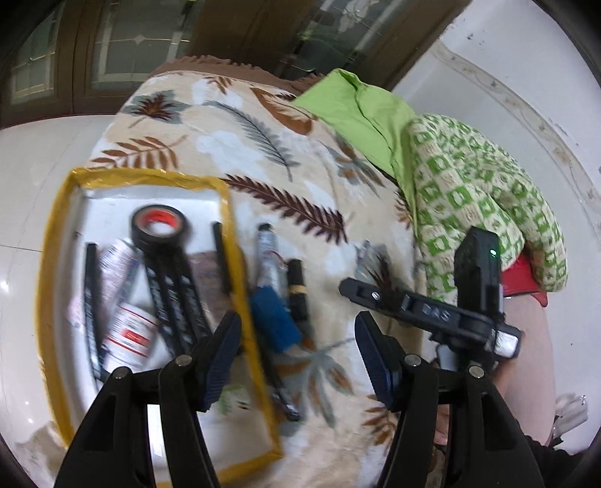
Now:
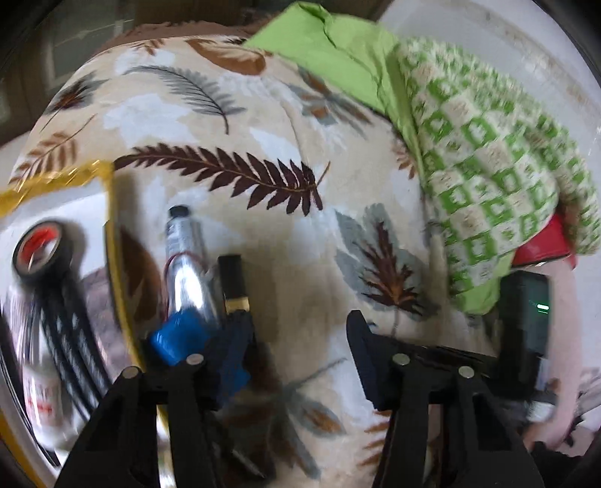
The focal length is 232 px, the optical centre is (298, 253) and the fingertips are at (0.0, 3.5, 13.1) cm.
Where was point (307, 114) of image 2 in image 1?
[341, 174]
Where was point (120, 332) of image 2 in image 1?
[226, 295]
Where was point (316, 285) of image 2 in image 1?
[341, 289]
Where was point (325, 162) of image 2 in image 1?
[351, 212]
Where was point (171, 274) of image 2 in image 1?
[261, 264]
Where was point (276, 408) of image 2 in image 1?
[313, 363]
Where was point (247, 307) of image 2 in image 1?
[304, 293]
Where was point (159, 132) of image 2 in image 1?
[244, 168]
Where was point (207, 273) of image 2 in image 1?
[282, 268]
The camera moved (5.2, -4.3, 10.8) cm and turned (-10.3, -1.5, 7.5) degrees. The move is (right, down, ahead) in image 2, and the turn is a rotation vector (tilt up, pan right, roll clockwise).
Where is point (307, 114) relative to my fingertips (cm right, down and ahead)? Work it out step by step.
Same point in image 1: (341, 174)
Lens distortion: large, but it has little effect on this depth
Corrected for the turn = (341, 174) rotated by (10.3, 1.5, -7.5) degrees = (337, 117)
Parallax in x = 337 - 307 = 30 px
Pixels from centre = 337 - 298 = 39 px
Depth = (focal length × move right - pixels from centre × move ahead) / parallax = (232 × 5.2 - 39 × 10.8) / 30 = (1206.4 - 421.2) / 30 = 785.2 / 30 = 26.2 cm
Right of the camera ≈ 1.3 cm
Down from the camera ≈ -18.1 cm
From the fingertips = (right, down, depth) - fingertips = (1.3, -18.1, 26.2) - (0.0, 3.5, 13.1) = (1.3, -21.6, 13.1) cm
Between the fingers? no
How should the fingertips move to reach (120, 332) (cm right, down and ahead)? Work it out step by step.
Same point in image 1: (226, 295)
Lens distortion: too large to triangulate
Estimated depth ≈ 11.2 cm
Right of the camera ≈ -11.6 cm
Down from the camera ≈ 5.2 cm
From the fingertips = (right, down, depth) - fingertips = (-11.6, 5.2, 11.2) - (0.0, 3.5, 13.1) = (-11.6, 1.7, -1.9) cm
Between the fingers? no
